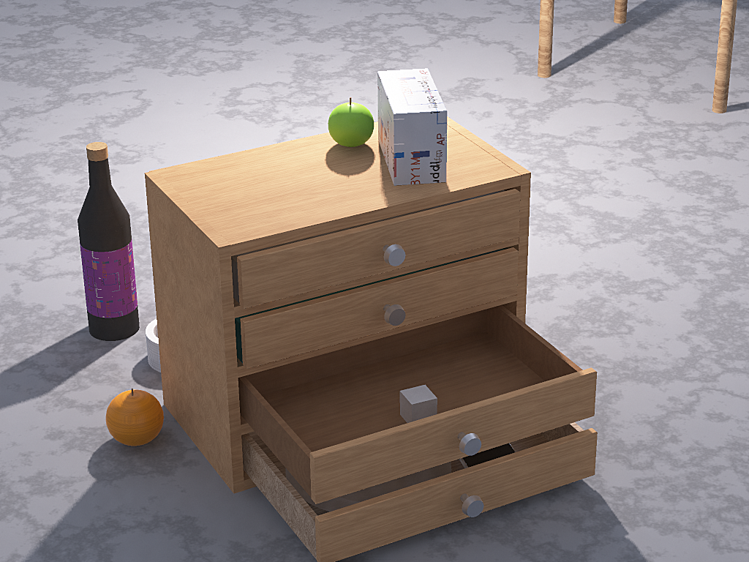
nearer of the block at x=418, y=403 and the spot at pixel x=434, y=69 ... The block at x=418, y=403.
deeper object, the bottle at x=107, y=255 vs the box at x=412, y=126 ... The bottle.
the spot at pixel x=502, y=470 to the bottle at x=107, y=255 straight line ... 0.71 meters.
